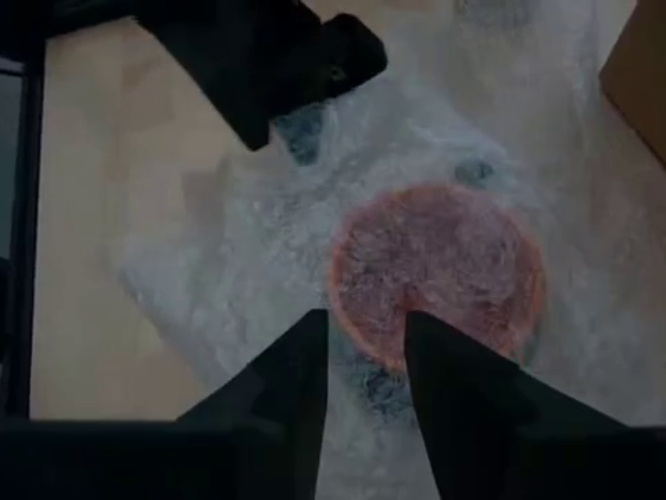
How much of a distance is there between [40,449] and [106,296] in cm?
31.5

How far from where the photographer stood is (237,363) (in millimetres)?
283

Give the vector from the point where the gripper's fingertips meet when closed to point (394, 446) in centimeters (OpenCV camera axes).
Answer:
(2.7, 9.1, 14.4)

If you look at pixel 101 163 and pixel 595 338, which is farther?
pixel 101 163

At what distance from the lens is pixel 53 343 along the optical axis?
30.0 centimetres

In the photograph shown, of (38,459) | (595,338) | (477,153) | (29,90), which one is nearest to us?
(38,459)

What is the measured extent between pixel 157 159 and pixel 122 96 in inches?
3.60

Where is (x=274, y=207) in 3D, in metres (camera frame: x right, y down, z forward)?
(-0.045, -0.032, 0.339)

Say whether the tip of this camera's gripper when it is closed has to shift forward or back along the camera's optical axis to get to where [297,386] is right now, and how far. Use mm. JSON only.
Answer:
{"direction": "back", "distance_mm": 44}

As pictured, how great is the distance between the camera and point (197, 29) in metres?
0.198

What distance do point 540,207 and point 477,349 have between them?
269 millimetres

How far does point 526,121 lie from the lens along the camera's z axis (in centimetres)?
35.7

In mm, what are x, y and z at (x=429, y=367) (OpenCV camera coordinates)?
(18, 22, 86)

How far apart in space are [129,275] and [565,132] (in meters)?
0.344

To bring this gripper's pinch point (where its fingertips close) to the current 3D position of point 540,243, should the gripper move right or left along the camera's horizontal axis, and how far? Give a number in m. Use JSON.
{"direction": "right", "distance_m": 0.132}

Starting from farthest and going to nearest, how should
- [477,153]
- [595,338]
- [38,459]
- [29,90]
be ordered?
[29,90] > [477,153] > [595,338] > [38,459]

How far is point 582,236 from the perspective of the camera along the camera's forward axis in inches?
12.02

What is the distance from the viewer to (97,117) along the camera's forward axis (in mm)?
402

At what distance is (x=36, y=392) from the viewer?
284mm

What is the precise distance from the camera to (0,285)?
324 millimetres

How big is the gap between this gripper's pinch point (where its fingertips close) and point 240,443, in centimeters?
7.8

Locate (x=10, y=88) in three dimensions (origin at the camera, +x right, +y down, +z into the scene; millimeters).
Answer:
(-317, -159, 431)

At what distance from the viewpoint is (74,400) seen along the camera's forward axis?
280 millimetres

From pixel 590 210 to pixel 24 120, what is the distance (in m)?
0.484

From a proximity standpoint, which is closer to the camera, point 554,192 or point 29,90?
point 554,192

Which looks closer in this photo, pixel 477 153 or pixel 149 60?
pixel 477 153

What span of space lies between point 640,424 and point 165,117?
40.9cm
